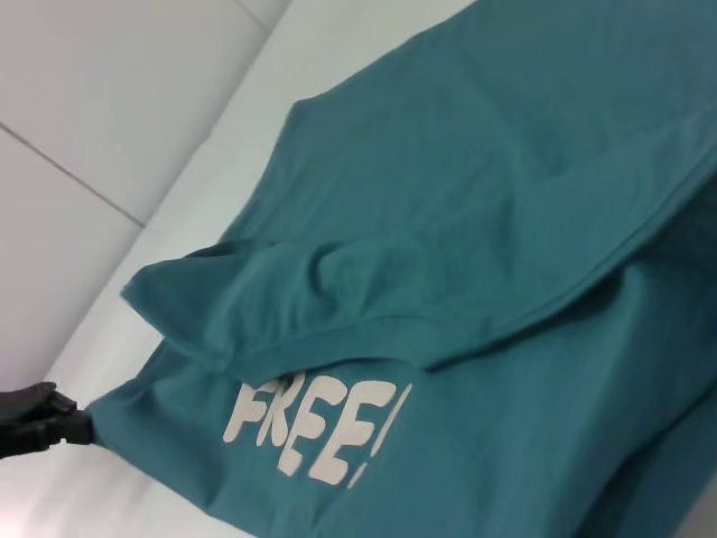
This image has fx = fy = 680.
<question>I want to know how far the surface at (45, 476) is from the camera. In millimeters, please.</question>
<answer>652</answer>
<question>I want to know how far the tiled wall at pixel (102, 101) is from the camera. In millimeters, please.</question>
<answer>944</answer>
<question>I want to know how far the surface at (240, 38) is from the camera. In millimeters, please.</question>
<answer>1078</answer>
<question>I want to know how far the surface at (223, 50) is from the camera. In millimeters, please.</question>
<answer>1060</answer>
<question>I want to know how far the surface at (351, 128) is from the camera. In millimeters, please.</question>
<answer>584</answer>
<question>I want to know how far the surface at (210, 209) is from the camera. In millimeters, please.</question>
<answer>770</answer>
